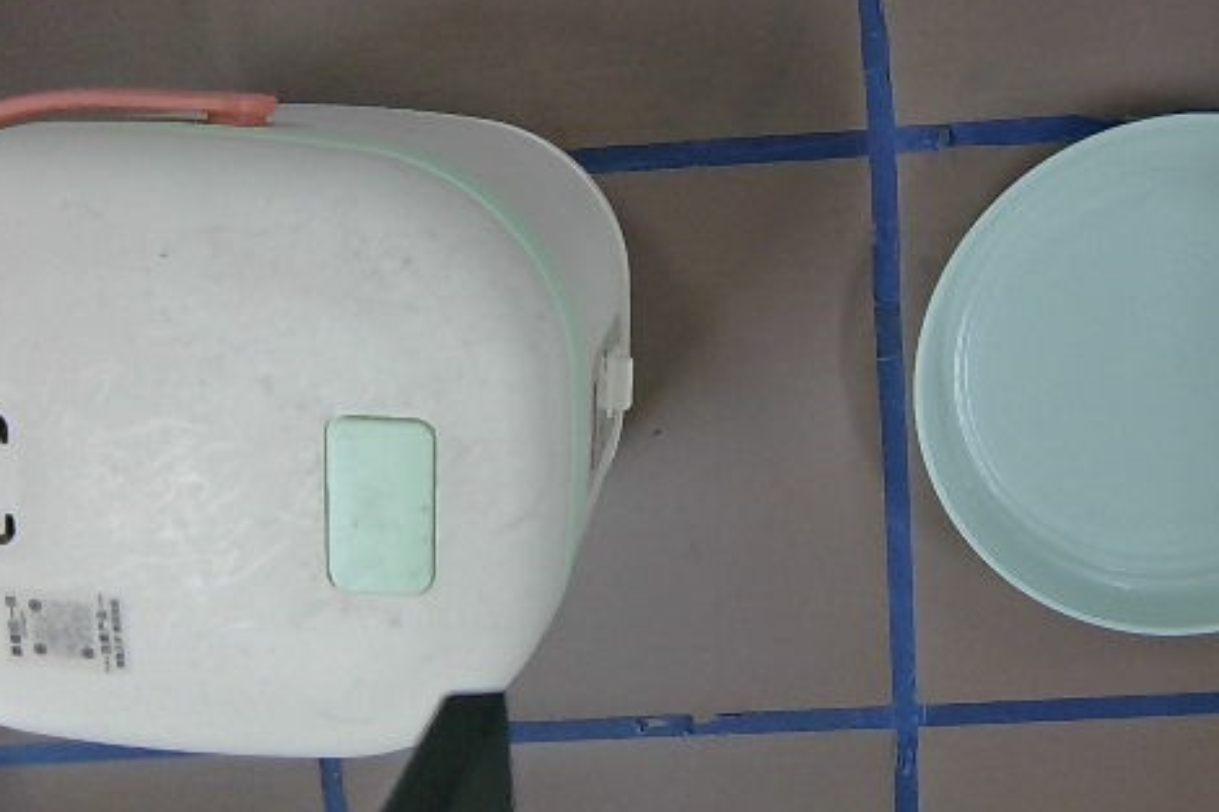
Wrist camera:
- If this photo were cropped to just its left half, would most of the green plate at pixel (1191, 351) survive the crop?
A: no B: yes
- A
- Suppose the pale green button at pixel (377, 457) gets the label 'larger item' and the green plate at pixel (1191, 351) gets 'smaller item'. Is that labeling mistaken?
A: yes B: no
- A
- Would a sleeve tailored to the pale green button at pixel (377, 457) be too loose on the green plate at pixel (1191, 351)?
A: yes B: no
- B
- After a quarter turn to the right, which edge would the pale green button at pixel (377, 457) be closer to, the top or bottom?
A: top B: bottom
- A
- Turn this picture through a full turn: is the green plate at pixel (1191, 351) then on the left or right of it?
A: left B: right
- B
